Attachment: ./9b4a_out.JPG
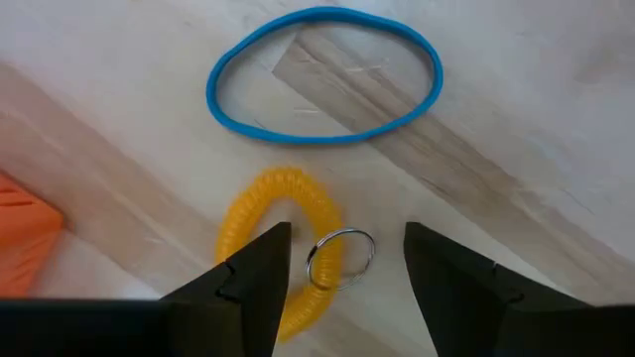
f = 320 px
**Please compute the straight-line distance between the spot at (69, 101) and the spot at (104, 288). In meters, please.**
0.066

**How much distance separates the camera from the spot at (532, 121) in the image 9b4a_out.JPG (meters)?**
0.097

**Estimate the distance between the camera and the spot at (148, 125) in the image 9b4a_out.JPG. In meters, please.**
0.105

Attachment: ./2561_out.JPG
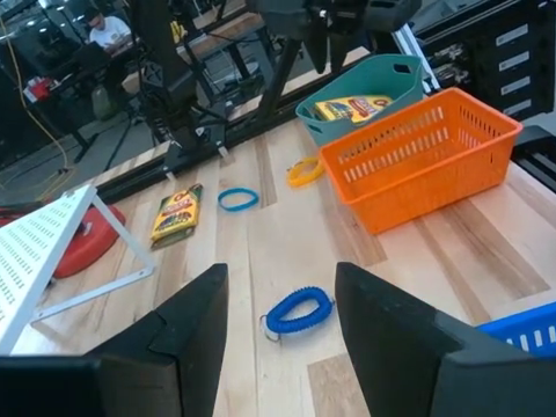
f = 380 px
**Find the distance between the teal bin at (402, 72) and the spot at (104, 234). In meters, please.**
0.496

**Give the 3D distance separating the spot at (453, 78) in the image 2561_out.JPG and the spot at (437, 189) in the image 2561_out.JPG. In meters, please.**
0.401

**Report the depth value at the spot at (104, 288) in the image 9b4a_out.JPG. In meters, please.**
0.116

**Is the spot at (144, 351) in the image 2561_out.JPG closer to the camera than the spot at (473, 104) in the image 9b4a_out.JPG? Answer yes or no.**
yes

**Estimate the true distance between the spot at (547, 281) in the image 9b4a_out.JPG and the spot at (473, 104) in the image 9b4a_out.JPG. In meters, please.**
0.063

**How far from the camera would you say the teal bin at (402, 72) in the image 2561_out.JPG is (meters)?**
0.530

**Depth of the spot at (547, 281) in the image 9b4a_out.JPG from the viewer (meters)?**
0.105

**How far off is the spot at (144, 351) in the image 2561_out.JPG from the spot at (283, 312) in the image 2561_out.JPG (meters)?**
0.283

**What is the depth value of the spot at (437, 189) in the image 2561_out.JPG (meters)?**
0.335

